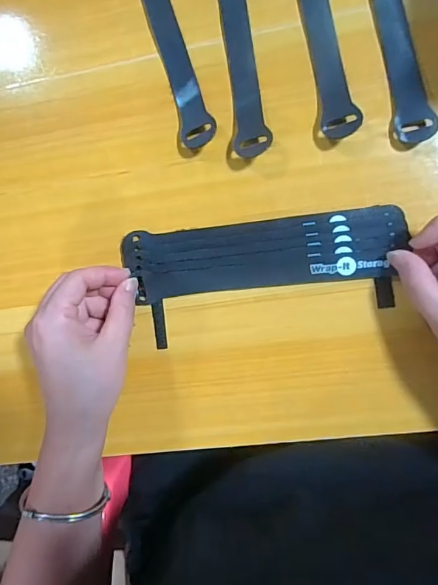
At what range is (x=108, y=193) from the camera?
13.24 inches

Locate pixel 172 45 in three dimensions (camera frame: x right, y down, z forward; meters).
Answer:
(-0.036, -0.192, 0.331)

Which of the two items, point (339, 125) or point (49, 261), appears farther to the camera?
point (49, 261)

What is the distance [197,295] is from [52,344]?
110 millimetres

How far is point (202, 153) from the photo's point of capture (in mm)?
329

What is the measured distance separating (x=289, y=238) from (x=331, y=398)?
0.118 metres

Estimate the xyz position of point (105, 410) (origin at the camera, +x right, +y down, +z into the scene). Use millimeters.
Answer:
(-75, 78, 292)

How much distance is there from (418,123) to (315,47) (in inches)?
3.66

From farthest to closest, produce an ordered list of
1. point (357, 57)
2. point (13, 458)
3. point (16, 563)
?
point (13, 458) → point (357, 57) → point (16, 563)

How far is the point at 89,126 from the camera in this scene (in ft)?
1.113

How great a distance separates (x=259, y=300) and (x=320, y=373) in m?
0.067

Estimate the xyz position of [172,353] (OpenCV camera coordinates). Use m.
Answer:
(-0.036, 0.046, 0.336)

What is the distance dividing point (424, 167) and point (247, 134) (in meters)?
0.126

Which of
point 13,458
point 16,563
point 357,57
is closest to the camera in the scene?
point 16,563

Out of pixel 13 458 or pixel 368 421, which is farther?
pixel 13 458

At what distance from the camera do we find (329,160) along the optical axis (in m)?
0.322

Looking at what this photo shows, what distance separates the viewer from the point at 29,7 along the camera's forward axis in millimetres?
341

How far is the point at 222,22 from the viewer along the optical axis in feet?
1.078

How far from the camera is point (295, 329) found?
329mm

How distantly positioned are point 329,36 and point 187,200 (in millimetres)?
157

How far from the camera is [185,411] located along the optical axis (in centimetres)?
33.7

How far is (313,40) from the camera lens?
32.3 centimetres

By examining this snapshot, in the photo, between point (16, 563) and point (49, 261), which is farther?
point (49, 261)
